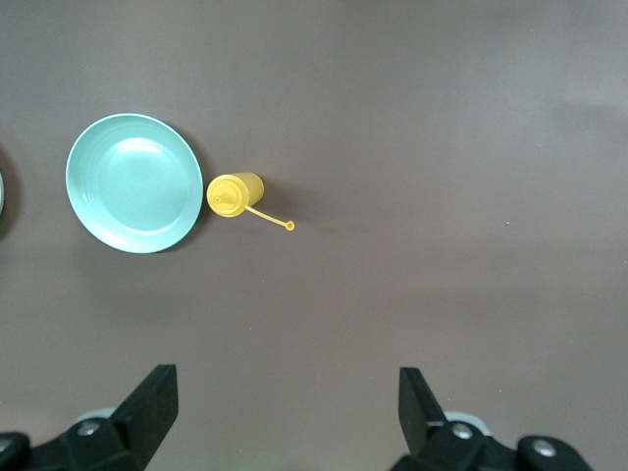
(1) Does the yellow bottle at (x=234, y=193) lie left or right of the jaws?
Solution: left
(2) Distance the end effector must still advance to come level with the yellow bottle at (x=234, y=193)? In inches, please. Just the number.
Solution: 10.2
